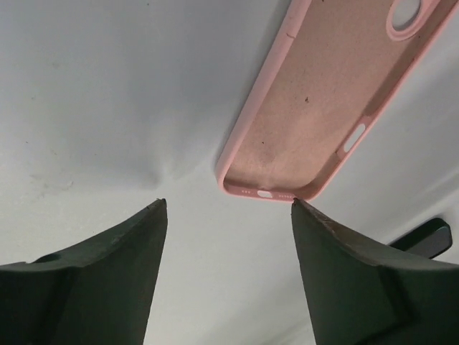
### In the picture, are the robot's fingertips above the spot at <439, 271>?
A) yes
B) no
A)

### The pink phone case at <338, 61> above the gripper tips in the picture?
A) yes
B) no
A)

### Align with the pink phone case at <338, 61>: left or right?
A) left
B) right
B)

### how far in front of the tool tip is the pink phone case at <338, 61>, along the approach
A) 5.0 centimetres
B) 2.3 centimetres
A)

